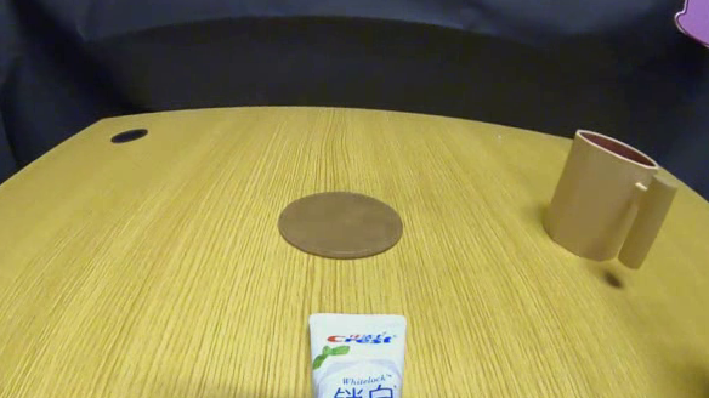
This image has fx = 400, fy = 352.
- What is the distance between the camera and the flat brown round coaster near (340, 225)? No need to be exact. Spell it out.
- thirty centimetres
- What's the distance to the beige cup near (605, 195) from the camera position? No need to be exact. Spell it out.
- twenty-six centimetres
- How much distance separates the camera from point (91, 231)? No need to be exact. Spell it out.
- twenty-seven centimetres
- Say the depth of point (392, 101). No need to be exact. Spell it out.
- fifty-nine centimetres
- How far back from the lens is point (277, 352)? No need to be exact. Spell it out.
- eighteen centimetres
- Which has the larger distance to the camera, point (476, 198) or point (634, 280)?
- point (476, 198)
